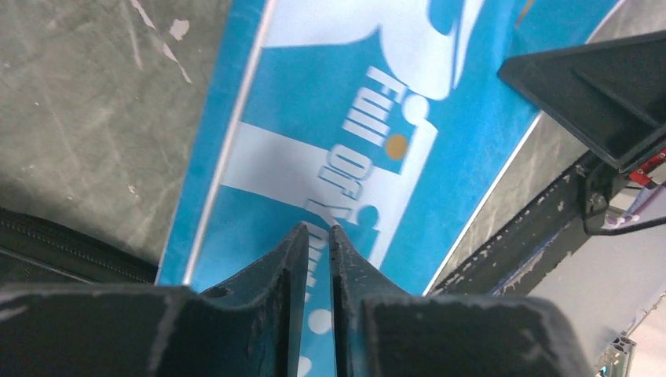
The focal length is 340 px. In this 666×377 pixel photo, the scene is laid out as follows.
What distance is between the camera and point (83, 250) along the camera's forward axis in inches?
5.44

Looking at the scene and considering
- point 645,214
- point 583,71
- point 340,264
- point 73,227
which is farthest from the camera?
point 645,214

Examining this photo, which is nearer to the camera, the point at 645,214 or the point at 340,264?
the point at 340,264

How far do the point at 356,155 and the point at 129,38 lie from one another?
11.0 cm

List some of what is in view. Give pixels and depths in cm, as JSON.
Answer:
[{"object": "blue cover", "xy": [369, 94], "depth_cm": 16.6}]

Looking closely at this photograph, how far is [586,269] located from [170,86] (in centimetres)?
51.7

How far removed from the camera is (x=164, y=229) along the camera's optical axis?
166 millimetres

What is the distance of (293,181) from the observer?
0.166 metres

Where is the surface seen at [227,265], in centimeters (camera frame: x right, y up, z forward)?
(-5.1, -3.6, 16.6)

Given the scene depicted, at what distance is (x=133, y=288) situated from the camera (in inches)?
1.36

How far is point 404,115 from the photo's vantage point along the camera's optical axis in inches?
6.95

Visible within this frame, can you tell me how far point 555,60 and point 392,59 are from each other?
0.094 metres

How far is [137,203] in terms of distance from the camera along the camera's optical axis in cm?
15.5

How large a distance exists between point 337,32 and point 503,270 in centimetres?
29.3

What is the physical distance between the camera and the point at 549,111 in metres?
0.187

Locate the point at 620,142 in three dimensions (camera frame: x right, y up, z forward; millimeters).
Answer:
(147, 25, 171)

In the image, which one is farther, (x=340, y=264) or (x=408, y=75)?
(x=408, y=75)

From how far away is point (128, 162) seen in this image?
5.82 inches
